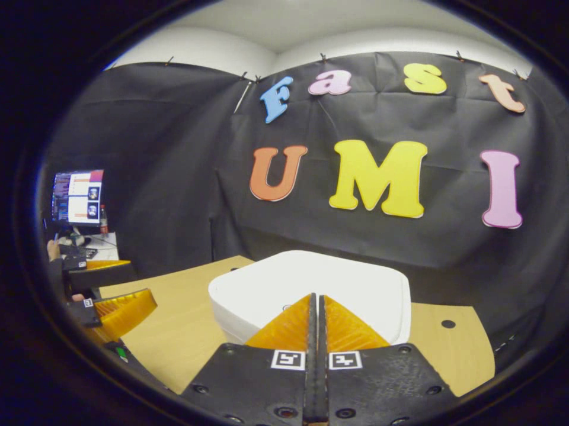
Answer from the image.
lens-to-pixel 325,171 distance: 706 mm
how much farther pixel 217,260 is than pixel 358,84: 516 mm
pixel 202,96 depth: 946 mm
